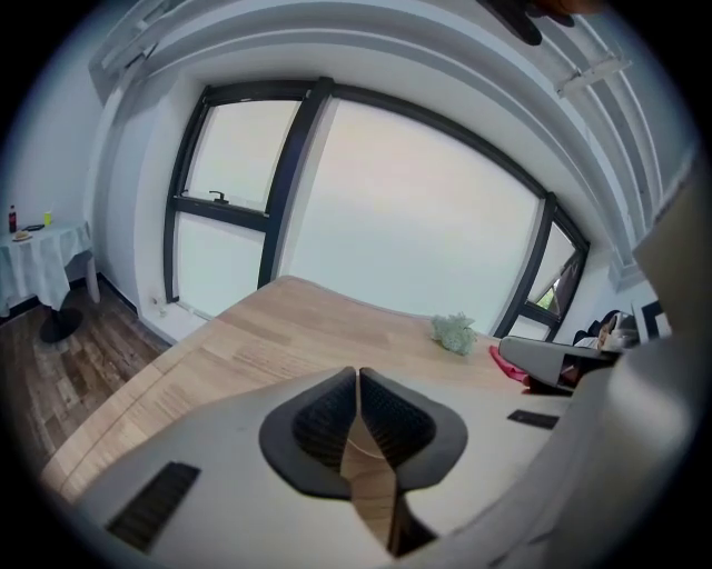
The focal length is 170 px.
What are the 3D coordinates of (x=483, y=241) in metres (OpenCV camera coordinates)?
(0.789, -0.237, 0.863)

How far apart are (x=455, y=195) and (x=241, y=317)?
3.587ft

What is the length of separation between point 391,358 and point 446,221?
2.735 ft

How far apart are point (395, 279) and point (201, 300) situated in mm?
1358

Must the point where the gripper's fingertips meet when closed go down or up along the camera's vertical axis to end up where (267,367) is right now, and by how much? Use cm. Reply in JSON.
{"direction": "down", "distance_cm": 7.9}

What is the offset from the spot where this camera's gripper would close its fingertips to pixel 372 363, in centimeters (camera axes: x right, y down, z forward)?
(2.7, 11.0, 19.5)

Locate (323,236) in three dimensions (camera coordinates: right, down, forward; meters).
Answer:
(-0.167, -0.239, 0.879)

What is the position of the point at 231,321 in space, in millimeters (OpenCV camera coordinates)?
(-238, 81, 280)

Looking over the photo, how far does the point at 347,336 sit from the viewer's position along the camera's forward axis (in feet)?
1.208

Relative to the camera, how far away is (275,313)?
35.8 cm

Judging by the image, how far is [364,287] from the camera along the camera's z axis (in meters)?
0.951

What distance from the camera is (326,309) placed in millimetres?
458

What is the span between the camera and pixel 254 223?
0.793 metres

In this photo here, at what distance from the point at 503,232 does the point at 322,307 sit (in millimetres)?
1174

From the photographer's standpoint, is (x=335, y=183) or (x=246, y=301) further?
(x=335, y=183)

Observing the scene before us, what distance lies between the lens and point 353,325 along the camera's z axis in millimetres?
422

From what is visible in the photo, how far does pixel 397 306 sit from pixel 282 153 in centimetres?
103.7

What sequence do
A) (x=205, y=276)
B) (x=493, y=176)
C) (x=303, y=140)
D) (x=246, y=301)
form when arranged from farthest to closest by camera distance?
(x=205, y=276), (x=493, y=176), (x=303, y=140), (x=246, y=301)

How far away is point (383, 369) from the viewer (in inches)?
11.73

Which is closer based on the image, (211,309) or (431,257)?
(431,257)

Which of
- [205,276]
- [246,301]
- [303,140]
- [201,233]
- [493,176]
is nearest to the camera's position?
[246,301]

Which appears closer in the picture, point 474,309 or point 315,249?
point 315,249

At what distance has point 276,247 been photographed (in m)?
0.805

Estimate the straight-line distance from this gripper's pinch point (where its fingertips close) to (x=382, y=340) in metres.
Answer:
0.304

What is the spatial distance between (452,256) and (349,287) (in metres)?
0.626

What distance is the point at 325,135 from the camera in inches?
28.51

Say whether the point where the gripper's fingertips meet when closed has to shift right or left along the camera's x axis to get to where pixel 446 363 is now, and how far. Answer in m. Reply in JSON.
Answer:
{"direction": "right", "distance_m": 0.225}
